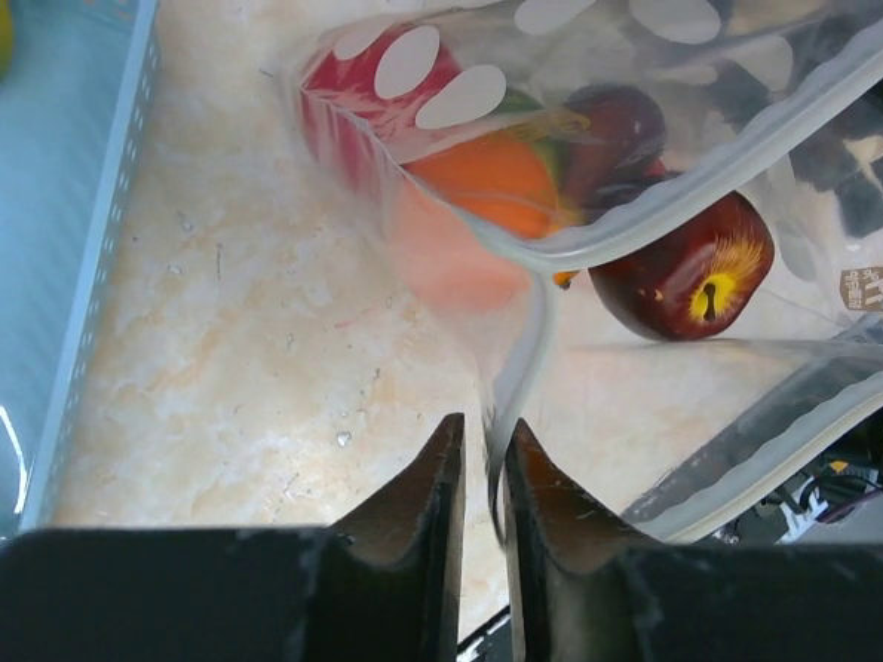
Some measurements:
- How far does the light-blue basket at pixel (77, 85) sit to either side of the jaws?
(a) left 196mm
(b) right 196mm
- a
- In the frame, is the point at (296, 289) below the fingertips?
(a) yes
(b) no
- b
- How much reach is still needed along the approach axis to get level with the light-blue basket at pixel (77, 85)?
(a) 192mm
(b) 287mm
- a
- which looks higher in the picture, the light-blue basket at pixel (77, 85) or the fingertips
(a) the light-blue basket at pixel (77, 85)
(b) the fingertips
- a
